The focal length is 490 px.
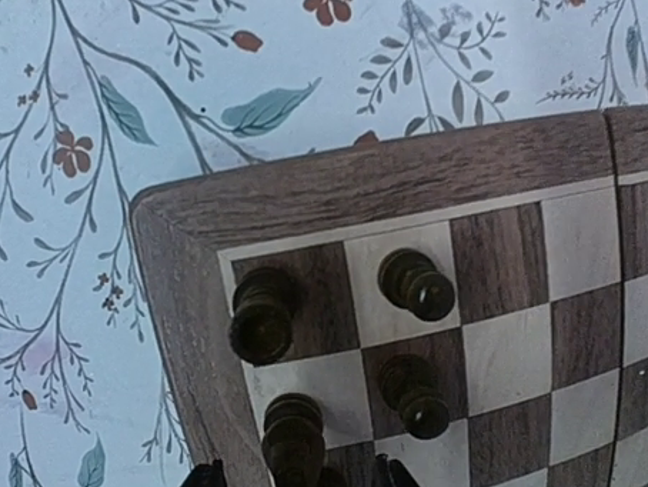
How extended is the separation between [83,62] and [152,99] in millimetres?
28

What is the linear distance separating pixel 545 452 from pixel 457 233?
8.4 centimetres

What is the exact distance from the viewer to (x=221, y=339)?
129 mm

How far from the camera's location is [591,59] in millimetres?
153

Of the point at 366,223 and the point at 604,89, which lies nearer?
the point at 366,223

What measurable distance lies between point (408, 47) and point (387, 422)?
0.116m

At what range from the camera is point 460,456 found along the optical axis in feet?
0.462

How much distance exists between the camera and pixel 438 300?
0.344 ft

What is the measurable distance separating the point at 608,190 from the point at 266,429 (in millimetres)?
123

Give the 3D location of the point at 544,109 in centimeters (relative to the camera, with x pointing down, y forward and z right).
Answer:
(-4.6, 15.4, 7.7)

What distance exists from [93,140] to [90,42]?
3.3 centimetres

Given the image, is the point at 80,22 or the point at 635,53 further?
the point at 635,53

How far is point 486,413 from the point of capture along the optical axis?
0.139 m

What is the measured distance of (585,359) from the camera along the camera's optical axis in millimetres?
140

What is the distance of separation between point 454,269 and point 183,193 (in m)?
0.076

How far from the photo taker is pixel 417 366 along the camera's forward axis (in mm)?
128

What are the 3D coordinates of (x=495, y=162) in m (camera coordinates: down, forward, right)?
(-0.022, 0.128, 0.048)

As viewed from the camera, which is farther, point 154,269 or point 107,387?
point 107,387

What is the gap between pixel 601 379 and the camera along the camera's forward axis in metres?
0.142

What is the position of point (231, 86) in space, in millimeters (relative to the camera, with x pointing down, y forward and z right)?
(-48, 143, -28)

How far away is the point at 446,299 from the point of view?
0.105 meters
